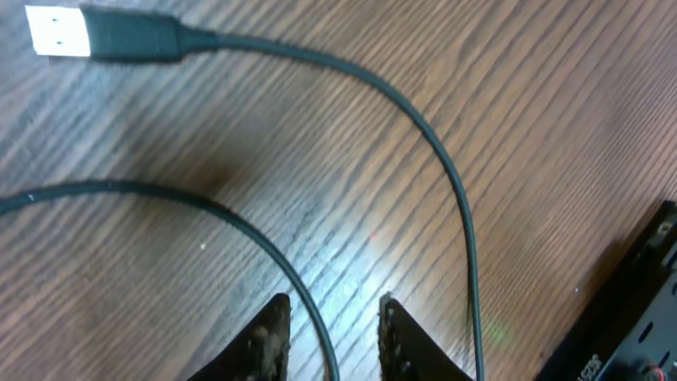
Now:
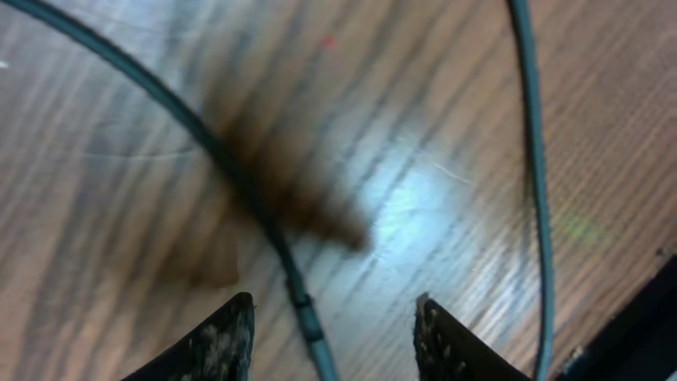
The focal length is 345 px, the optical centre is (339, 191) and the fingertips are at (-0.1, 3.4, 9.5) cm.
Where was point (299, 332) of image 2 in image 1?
out of view
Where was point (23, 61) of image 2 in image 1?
[216, 244]
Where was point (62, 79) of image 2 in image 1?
[233, 254]
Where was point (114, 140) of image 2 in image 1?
[249, 287]
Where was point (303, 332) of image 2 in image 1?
out of view
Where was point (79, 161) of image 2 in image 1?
[225, 299]
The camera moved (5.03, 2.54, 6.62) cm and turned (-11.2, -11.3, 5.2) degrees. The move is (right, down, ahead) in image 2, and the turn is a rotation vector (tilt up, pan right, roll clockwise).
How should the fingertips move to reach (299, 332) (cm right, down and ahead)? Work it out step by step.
In image 1: out of view, so can't triangulate
Depth by eye ~ 11.8 cm
Right of the camera = (x - centre x) * depth / focal length = (299 - 339) * 11.8 / 345 = -1.4 cm
Down from the camera = (y - centre y) * depth / focal length = (332 - 191) * 11.8 / 345 = 4.8 cm
From the fingertips = (right, down, depth) - fingertips = (-1.4, 4.8, 11.8) - (-0.1, 3.4, 9.5) = (-1.3, 1.4, 2.3) cm
Between the fingers? no
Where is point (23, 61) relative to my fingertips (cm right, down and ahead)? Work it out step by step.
In image 1: (216, 244)
Lens distortion: small
Corrected for the turn = (216, 244) rotated by (11.2, 11.3, -5.2) degrees = (292, 182)
Disparity in x = 292 - 23 = 269 px
Pixels from centre = 292 - 339 = -47 px
Depth = (focal length * move right - pixels from centre * move ahead) / disparity = (345 * 5.03 - (-47) * 6.62) / 269 = (1735.35 - (-311.14)) / 269 = 2046.49 / 269 = 7.6 cm
Right of the camera = (x - centre x) * depth / focal length = (23 - 339) * 7.6 / 345 = -7.0 cm
Down from the camera = (y - centre y) * depth / focal length = (61 - 191) * 7.6 / 345 = -2.9 cm
From the fingertips = (right, down, depth) - fingertips = (-7.0, -2.9, 7.6) - (-0.1, 3.4, 9.5) = (-6.9, -6.3, -1.9) cm
Between the fingers? no
